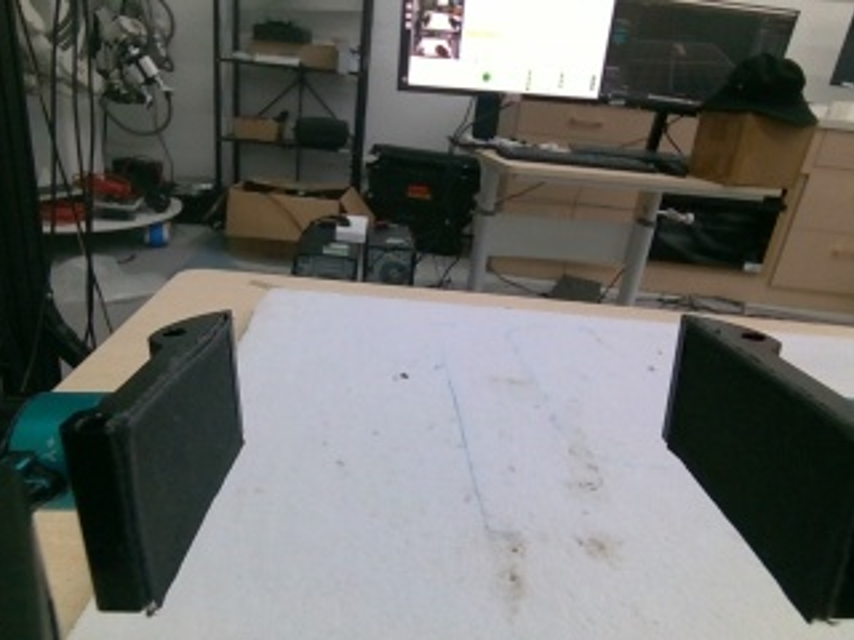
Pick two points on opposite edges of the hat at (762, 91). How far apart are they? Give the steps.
Real span ≈ 15.1 cm
Edge pixels: (759, 113), (768, 55)
Apparent span = √((768 − 759)² + (113 − 55)²) = 59 px
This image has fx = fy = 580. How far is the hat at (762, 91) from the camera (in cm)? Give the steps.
Distance from the camera = focal length × real span ÷ apparent span = 580 × 15.1 ÷ 59 = 148.4 cm
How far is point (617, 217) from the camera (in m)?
2.399
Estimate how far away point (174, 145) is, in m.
3.042
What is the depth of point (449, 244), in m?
2.784
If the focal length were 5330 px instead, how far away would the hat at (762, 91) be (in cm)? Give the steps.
Distance from the camera = focal length × real span ÷ apparent span = 5330 × 15.1 ÷ 59 = 1364.1 cm
